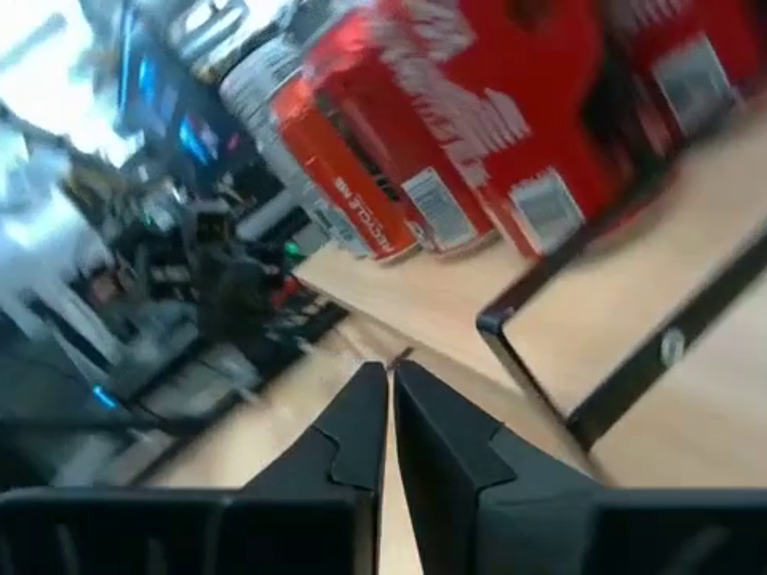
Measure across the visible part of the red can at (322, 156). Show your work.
Physical size ~ 11.8 cm
Opposite edges: (275, 94), (398, 257)
Size in the image = sqrt((398 - 275)**2 + (257 - 94)**2) = 204 px
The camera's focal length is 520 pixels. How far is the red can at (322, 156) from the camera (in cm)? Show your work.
Depth = focal length * physical size / size in the image = 520 * 11.8 / 204 = 30.1 cm
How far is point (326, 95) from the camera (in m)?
0.23
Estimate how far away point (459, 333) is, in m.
0.20
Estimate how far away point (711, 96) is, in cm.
18.0
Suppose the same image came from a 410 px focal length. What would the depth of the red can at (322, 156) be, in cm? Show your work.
Depth = focal length * physical size / size in the image = 410 * 11.8 / 204 = 23.7 cm
